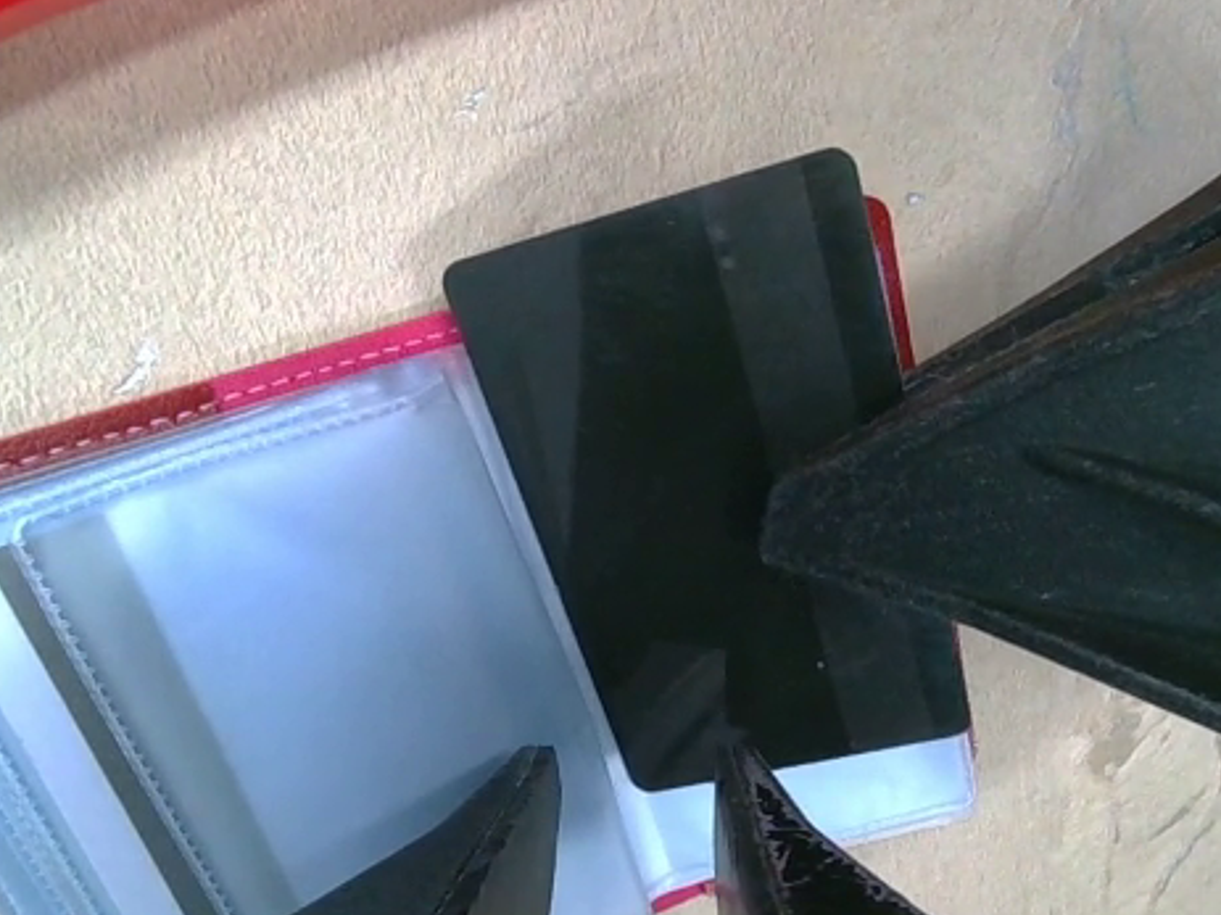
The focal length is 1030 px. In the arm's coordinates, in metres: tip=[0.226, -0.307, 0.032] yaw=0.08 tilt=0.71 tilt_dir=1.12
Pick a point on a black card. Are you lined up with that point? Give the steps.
Black card: pixel (668, 349)
Going straight down, the gripper lands at: (619, 751)
Error right in the image ≈ 0.003 m
Error up in the image ≈ 0.058 m
Image right, in the arm's axes = (cos(yaw), sin(yaw)) = (cos(0.08), sin(0.08)) = (0.997, 0.080)
Image up, in the arm's axes = (-sin(yaw), cos(yaw)) = (-0.080, 0.997)
Move = error right * image right + error up * image up = 0.003 * (0.997, 0.080) + 0.058 * (-0.080, 0.997) = (-0.002, 0.058) m
New position = tip + move = (0.226, -0.307) + (-0.002, 0.058) = (0.224, -0.249) m
Distance to move = sqrt((-0.002)^2 + 0.058^2) = 0.058 m
Lined up (within 0.02 m)? 0.058 >= 0.02, so no
